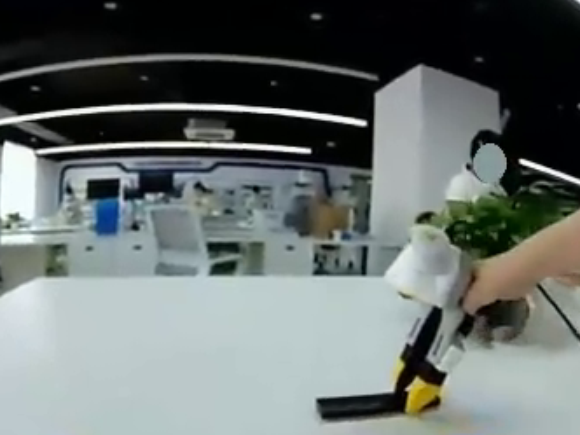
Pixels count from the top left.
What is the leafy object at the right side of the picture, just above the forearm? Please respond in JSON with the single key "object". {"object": "green plant"}
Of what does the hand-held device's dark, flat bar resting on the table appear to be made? It appears to be made of plastic or metal with a dark finish.
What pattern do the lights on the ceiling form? Long, bright white strips
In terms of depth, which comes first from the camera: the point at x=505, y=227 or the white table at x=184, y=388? white table
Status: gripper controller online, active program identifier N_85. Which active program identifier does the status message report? The status message reports the active program identifier N_85.
